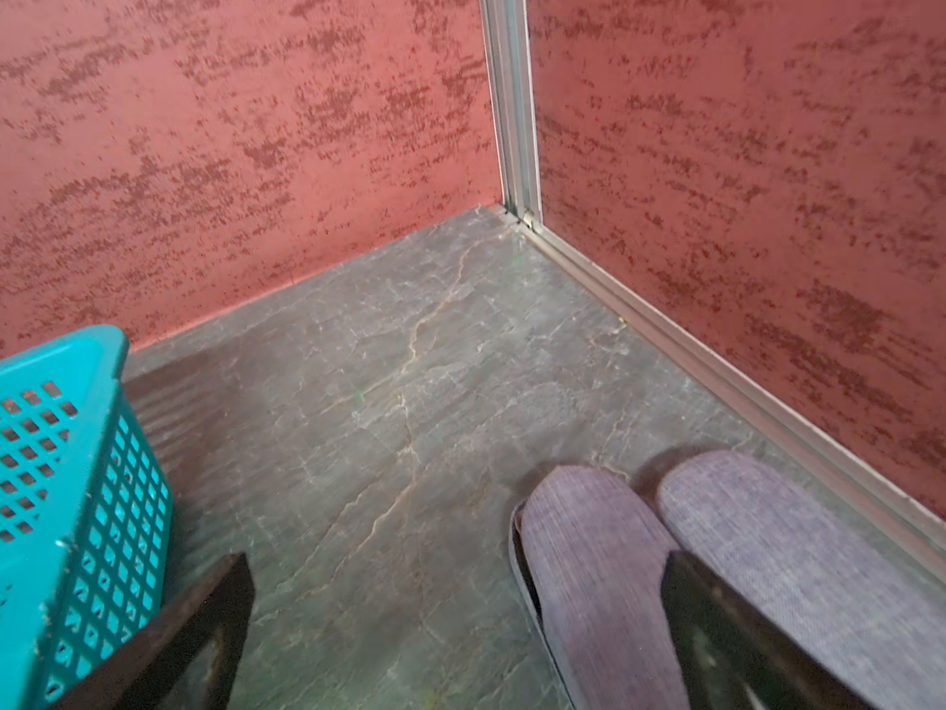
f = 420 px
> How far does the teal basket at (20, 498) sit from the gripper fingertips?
305 mm
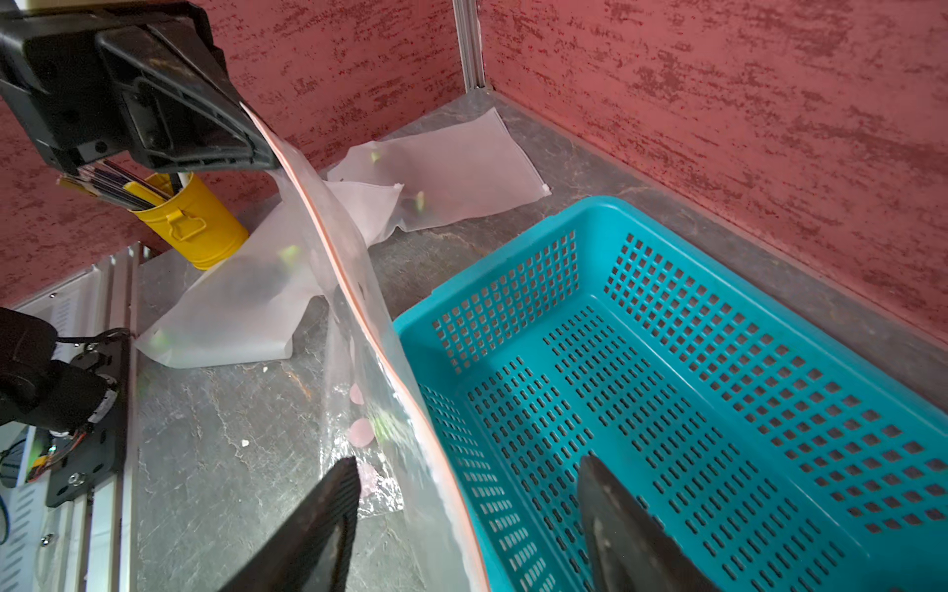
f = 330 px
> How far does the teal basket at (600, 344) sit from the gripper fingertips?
295 mm
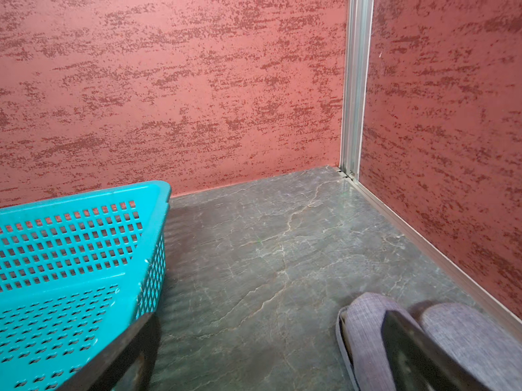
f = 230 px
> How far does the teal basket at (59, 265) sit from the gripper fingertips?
322 mm
